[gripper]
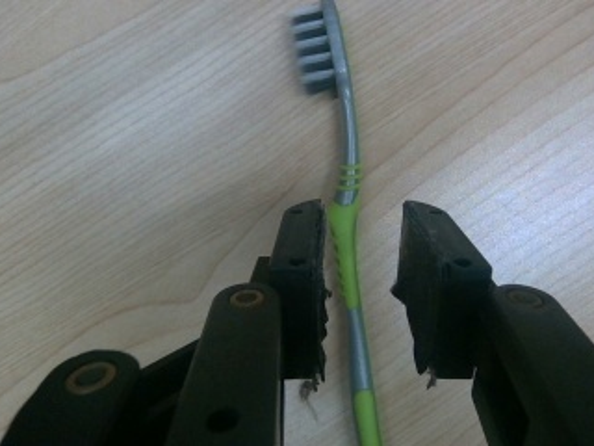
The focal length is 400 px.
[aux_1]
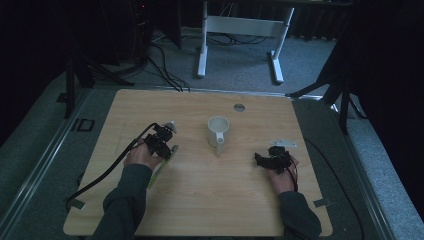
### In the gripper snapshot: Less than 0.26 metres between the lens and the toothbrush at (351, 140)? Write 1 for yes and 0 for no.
1

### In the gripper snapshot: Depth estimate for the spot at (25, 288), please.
0.165 metres

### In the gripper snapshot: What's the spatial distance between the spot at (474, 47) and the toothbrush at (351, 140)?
0.055 metres

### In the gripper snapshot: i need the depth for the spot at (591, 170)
0.139 metres

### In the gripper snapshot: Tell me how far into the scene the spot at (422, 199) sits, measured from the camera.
0.146 metres

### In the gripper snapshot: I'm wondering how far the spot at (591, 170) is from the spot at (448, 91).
0.060 metres

